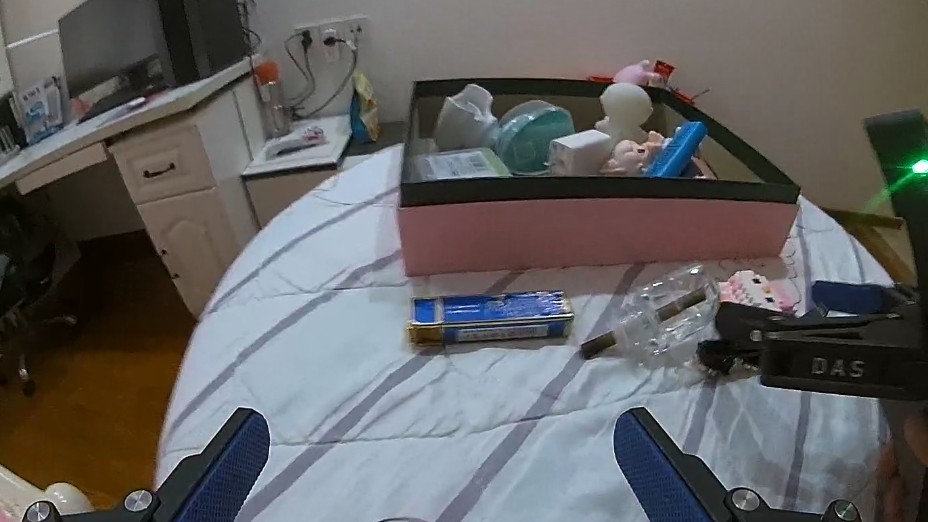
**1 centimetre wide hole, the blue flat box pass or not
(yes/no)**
No

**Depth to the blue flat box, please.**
Approx. 19.2 centimetres

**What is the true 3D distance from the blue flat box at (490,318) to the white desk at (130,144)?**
Approx. 107.7 centimetres

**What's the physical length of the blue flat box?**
Approx. 7.8 centimetres

